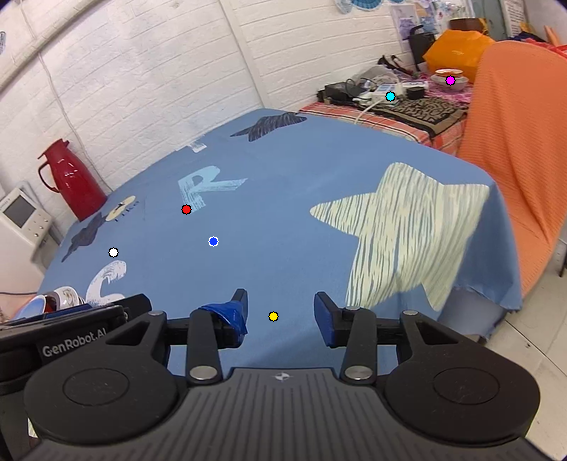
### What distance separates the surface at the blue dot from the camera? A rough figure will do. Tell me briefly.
That's 339 mm.

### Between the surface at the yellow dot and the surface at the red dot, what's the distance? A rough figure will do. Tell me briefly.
Around 298 mm.

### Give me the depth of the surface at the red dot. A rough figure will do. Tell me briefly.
That's 444 mm.

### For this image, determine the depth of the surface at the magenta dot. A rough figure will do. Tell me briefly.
707 mm, roughly.

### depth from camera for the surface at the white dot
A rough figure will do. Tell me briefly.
Estimated at 437 mm.

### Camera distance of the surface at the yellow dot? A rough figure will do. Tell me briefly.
That's 221 mm.

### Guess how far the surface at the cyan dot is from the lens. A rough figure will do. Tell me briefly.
Around 767 mm.

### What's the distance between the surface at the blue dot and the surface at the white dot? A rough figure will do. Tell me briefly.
Roughly 260 mm.

